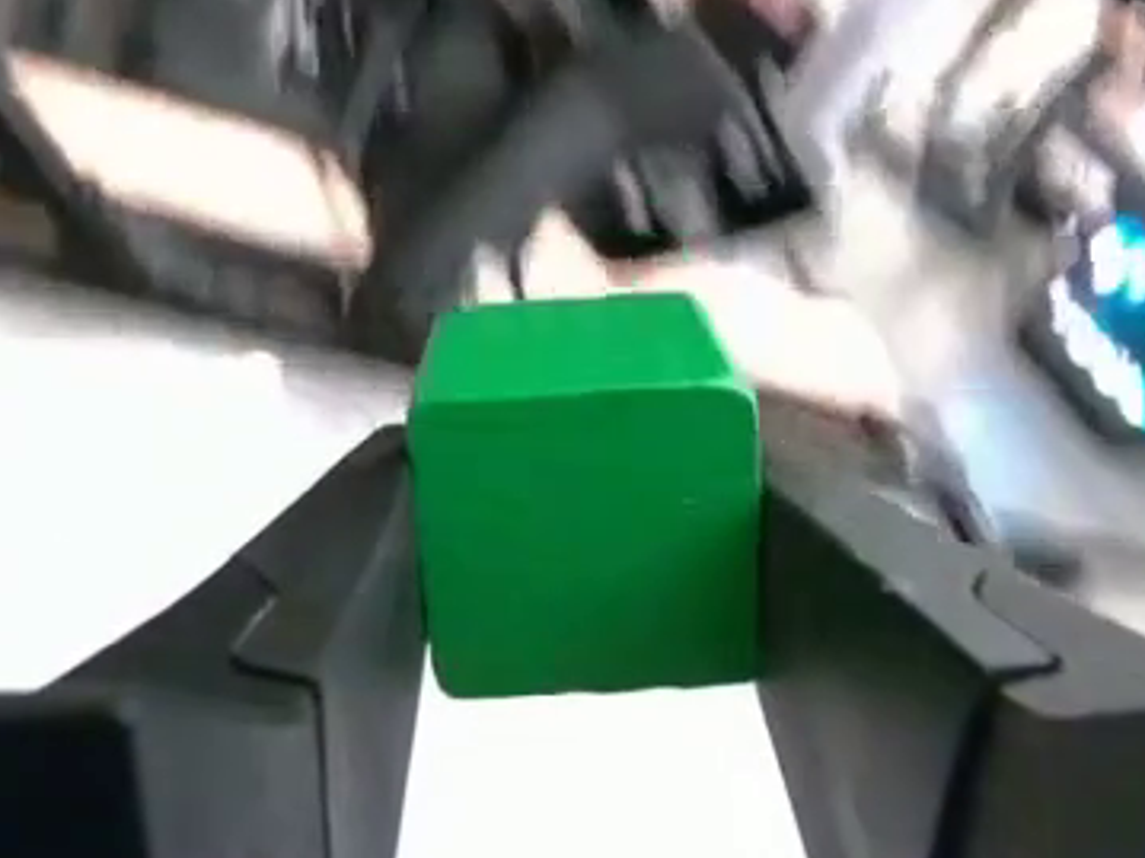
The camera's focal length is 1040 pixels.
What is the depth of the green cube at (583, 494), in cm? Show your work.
Real size ≈ 3.0 cm
Edges: (412, 503), (759, 485)
Size in the image = √((759 − 412)² + (503 − 485)²) = 347 px
Distance from the camera = focal length × real size ÷ size in the image = 1040 × 3.0 ÷ 347 = 9.0 cm
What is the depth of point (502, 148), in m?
0.18
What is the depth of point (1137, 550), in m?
2.45
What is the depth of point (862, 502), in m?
0.09
